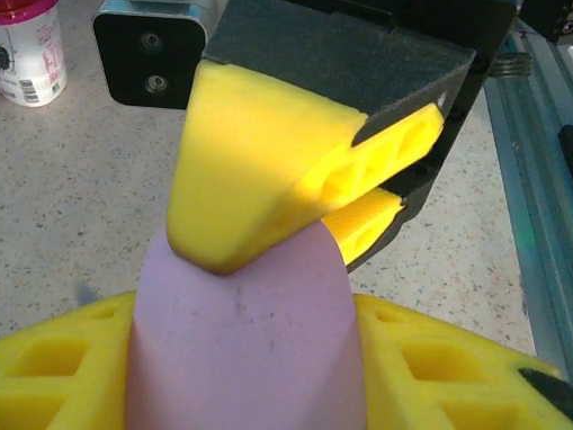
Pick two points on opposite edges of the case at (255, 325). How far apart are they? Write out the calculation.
Actual span ≈ 3.7 cm
Opposite edges: (134, 325), (356, 325)
Apparent span = 356 − 134 = 222 px
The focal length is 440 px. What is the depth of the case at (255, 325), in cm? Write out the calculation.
Depth = focal length × actual span ÷ apparent span = 440 × 3.7 ÷ 222 = 7.3 cm
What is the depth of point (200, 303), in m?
0.074
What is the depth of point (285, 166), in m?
0.075
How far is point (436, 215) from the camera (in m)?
0.317
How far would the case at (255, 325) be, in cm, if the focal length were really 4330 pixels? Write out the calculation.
Depth = focal length × actual span ÷ apparent span = 4330 × 3.7 ÷ 222 = 72.2 cm
